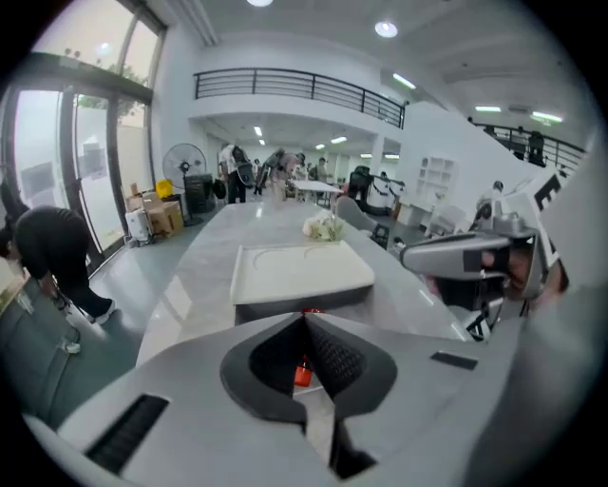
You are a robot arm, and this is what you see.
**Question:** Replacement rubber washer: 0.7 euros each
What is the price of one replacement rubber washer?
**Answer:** 0.7 euros

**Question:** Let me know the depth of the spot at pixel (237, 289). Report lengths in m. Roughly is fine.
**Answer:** 0.2 meters

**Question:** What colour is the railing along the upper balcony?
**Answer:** The railing along the upper balcony is black.

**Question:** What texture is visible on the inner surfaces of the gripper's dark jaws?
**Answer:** The inner surfaces of the jaws have a fine, bumpy, grid-like texture.

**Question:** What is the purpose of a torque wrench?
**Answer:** A torque wrench is used to tighten a fastener to a specified torque.

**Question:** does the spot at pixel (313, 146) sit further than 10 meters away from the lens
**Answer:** no

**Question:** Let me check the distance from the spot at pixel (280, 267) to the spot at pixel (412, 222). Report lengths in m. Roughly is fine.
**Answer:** 4.4 meters

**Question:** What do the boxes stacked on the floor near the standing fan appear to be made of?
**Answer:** Cardboard

